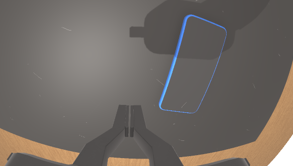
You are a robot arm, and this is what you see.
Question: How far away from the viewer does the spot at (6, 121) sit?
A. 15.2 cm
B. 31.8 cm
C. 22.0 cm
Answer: C. 22.0 cm

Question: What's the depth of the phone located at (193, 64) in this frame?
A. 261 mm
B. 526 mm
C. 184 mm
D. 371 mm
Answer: C. 184 mm

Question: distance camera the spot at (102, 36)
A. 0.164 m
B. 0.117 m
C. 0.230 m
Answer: A. 0.164 m

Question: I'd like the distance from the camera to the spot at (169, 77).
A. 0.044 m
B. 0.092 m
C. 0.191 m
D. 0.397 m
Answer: C. 0.191 m

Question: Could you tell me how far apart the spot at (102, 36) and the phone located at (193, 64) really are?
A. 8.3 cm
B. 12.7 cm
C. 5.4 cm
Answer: B. 12.7 cm

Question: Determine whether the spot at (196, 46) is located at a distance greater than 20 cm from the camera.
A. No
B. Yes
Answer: A. No

